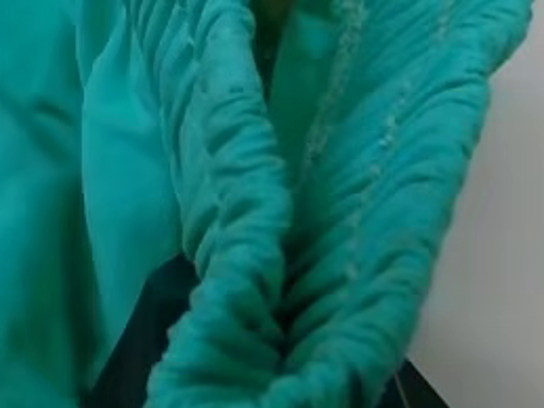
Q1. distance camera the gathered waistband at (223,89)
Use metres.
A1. 0.073 m

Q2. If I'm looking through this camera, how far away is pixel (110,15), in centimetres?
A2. 11.3 cm

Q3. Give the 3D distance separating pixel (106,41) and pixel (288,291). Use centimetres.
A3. 6.2 cm

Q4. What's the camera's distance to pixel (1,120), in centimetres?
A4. 15.6 cm

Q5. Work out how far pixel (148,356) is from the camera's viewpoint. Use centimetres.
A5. 6.4 cm

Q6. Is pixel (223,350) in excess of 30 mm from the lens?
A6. yes

